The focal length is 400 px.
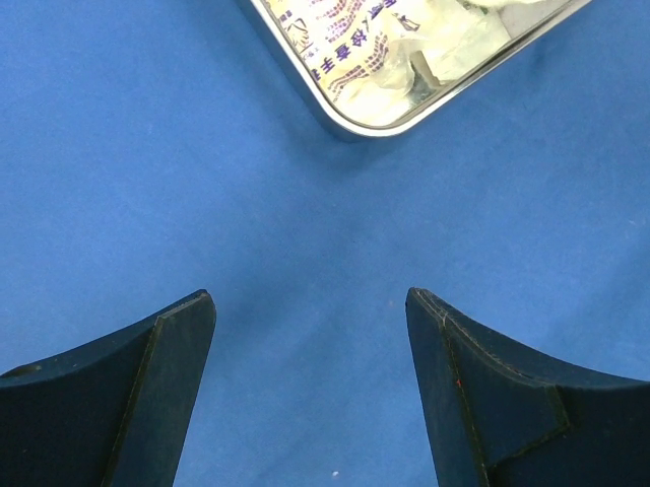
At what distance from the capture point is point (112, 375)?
78mm

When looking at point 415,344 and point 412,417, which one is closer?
point 415,344

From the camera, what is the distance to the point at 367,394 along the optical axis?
0.723 feet

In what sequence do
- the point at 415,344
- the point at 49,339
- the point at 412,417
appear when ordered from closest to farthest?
the point at 415,344 → the point at 49,339 → the point at 412,417

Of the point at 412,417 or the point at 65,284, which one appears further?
the point at 412,417

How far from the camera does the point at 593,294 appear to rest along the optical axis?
241mm

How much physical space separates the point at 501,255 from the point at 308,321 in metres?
0.118

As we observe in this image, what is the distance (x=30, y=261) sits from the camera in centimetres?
19.3

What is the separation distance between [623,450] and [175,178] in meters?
0.202

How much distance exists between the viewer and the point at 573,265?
9.39 inches

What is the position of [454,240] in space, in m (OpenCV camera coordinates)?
(0.072, -0.005, 0.227)

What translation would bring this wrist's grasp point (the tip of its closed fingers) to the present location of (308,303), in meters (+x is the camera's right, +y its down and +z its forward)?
(-0.004, 0.011, 0.065)

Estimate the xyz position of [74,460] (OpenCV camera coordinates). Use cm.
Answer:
(-4.3, 3.6, 6.7)

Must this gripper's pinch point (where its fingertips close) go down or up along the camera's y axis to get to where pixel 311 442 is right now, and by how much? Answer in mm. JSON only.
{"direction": "down", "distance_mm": 87}

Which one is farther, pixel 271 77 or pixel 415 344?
pixel 271 77

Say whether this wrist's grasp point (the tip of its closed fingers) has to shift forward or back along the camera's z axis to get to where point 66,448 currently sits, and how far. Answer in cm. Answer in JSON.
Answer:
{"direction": "back", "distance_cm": 8.4}

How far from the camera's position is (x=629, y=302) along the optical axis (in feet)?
0.807

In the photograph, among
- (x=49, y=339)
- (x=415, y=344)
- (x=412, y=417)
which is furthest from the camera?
(x=412, y=417)

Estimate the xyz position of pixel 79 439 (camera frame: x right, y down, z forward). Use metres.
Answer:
(-0.043, 0.033, 0.068)

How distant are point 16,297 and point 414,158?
0.708ft

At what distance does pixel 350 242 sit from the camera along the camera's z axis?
218 mm

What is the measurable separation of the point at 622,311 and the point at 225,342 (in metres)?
0.240

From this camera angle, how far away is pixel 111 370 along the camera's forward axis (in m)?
0.078

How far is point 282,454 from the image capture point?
0.214 metres

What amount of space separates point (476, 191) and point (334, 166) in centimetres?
8.4

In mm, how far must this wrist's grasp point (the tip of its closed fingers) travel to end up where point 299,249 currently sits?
67

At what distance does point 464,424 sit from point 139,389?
7.4 cm
